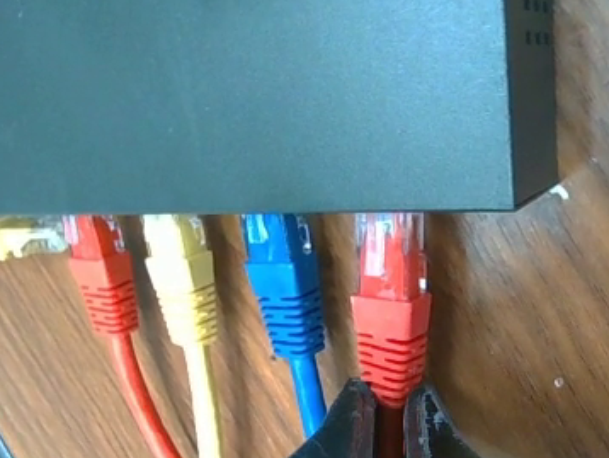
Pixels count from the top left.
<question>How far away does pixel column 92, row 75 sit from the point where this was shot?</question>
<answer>approx. 13.8 cm</answer>
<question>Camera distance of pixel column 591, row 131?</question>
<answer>approx. 11.3 cm</answer>
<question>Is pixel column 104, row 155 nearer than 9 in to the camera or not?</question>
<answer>yes</answer>
